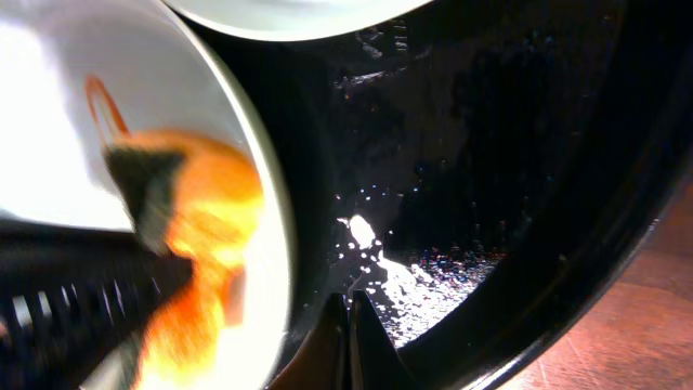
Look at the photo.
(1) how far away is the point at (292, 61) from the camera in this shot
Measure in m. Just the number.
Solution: 0.107
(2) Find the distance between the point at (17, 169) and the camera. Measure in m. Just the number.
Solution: 0.160
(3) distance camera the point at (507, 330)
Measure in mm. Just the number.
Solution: 95
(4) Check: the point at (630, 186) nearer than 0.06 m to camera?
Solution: No
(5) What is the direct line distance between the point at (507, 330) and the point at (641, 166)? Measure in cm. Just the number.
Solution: 5.2
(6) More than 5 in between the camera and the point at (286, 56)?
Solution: No
